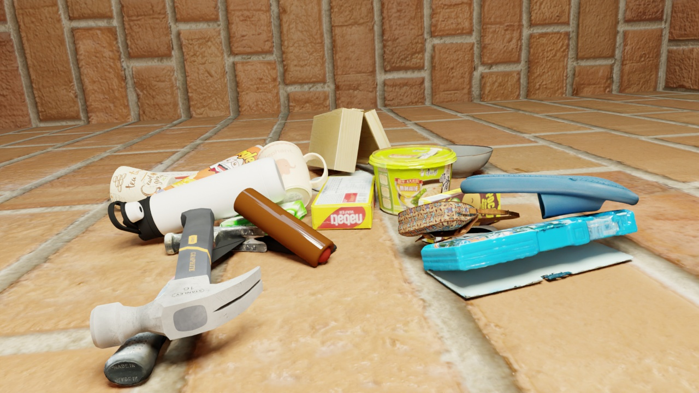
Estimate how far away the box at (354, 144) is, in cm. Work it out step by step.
Opposite edges: (309, 145), (390, 145)
Physical size parallel to the image plane ≈ 18.0 cm
Apparent size = 390 - 309 = 81 px
Focal length ≈ 500 px
Depth = focal length · physical size / apparent size = 500 · 18.0 / 81 = 111.1 cm
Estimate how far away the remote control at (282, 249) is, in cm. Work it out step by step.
Opposite edges: (256, 238), (336, 249)
Physical size parallel to the image plane ≈ 11.2 cm
Apparent size = √((336 - 256)² + (249 - 238)²) = 81 px
Depth = focal length · physical size / apparent size = 500 · 11.2 / 81 = 69.1 cm
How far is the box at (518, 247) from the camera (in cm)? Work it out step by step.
Opposite edges: (424, 269), (637, 226)
Physical size parallel to the image plane ≈ 25.5 cm
Apparent size = √((637 - 424)² + (269 - 226)²) = 217 px
Depth = focal length · physical size / apparent size = 500 · 25.5 / 217 = 58.8 cm
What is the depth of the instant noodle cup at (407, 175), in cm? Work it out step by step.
Opposite edges: (368, 160), (455, 160)
Physical size parallel to the image plane ≈ 14.8 cm
Apparent size = 455 - 368 = 87 px
Depth = focal length · physical size / apparent size = 500 · 14.8 / 87 = 85.1 cm
